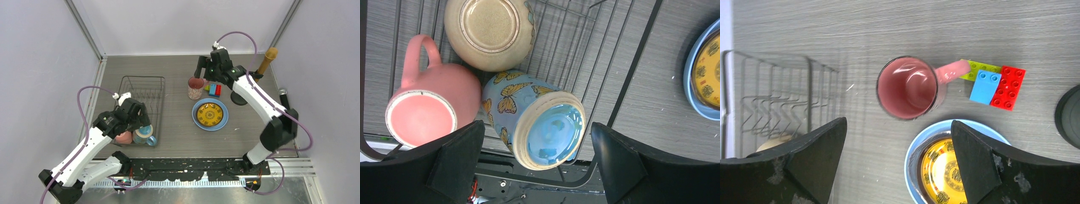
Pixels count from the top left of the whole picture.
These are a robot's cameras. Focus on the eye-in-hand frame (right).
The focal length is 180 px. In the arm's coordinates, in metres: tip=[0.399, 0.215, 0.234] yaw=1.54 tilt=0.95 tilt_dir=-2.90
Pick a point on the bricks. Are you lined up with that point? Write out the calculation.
Bricks: pixel (996, 83)
Spot straight below the gripper: (940, 113)
Gap right in the picture ≈ 0.091 m
Gap up in the picture ≈ 0.047 m
Picture right, in the arm's axes = (cos(yaw), sin(yaw)) = (cos(1.54), sin(1.54)) = (0.031, 1.000)
Picture up, in the arm's axes = (-sin(yaw), cos(yaw)) = (-1.000, 0.031)
Move = gap right · picture right + gap up · picture up = 0.091 · (0.031, 1.000) + 0.047 · (-1.000, 0.031) = (-0.044, 0.092) m
Goal = tip + move = (0.399, 0.215) + (-0.044, 0.092) = (0.355, 0.307) m
Length of the move = √((-0.044)² + 0.092²) = 0.102 m
Lined up (within 0.02 m)? 0.102 ≥ 0.02, so no
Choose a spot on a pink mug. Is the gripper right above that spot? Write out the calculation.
Pink mug: pixel (909, 87)
Spot straight below the gripper: (940, 113)
Gap right in the picture ≈ -0.055 m
Gap up in the picture ≈ 0.048 m
Picture right, in the arm's axes = (cos(yaw), sin(yaw)) = (cos(1.54), sin(1.54)) = (0.031, 1.000)
Picture up, in the arm's axes = (-sin(yaw), cos(yaw)) = (-1.000, 0.031)
Move = gap right · picture right + gap up · picture up = -0.055 · (0.031, 1.000) + 0.048 · (-1.000, 0.031) = (-0.050, -0.054) m
Goal = tip + move = (0.399, 0.215) + (-0.050, -0.054) = (0.349, 0.161) m
Length of the move = √((-0.050)² + (-0.054)²) = 0.074 m
Lined up (within 0.02 m)? 0.074 ≥ 0.02, so no
